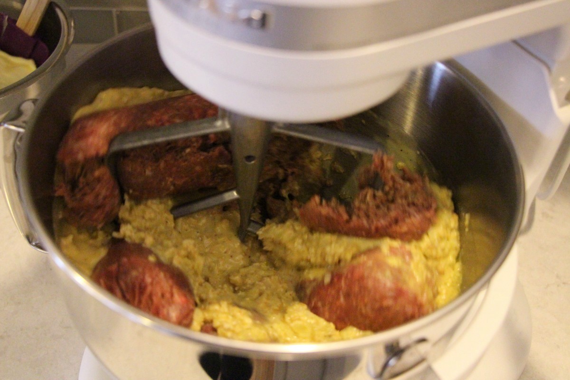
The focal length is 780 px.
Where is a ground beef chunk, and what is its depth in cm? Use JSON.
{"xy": [140, 163], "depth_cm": 38.7}
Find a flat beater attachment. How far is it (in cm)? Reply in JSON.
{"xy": [242, 153], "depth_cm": 34.4}
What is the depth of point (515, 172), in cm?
34.3
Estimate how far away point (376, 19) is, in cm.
25.9
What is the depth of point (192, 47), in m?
0.266
